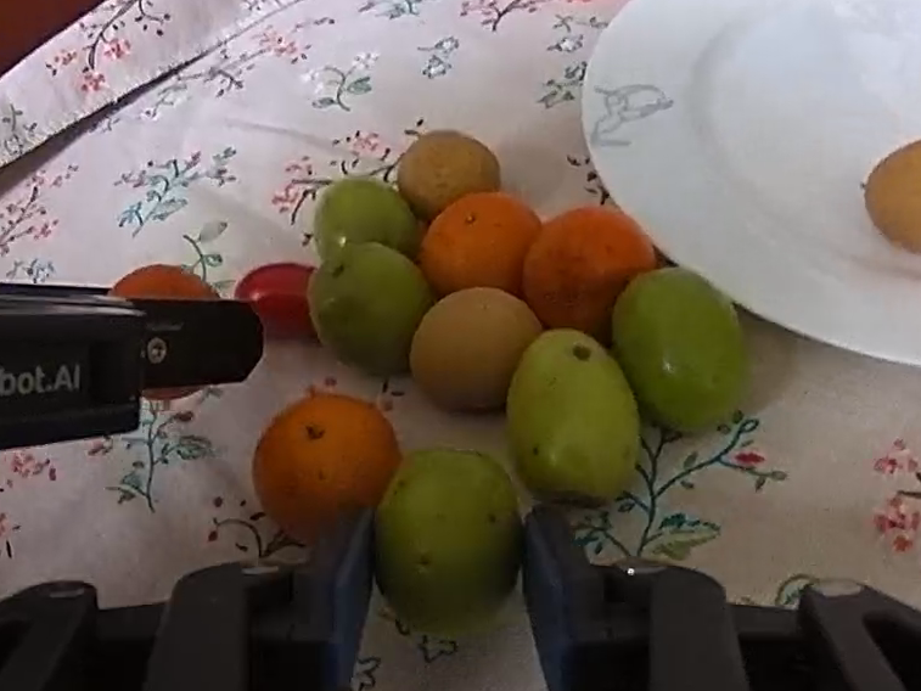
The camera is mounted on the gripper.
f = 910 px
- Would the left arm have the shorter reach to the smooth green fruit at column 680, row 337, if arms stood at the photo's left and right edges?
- No.
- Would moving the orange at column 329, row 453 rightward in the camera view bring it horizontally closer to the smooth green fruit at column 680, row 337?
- Yes.
